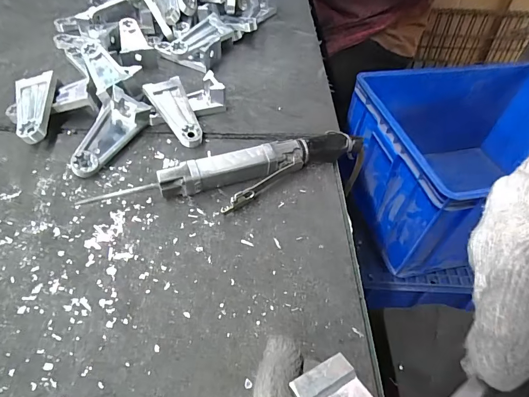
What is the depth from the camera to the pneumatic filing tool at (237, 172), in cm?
35.0
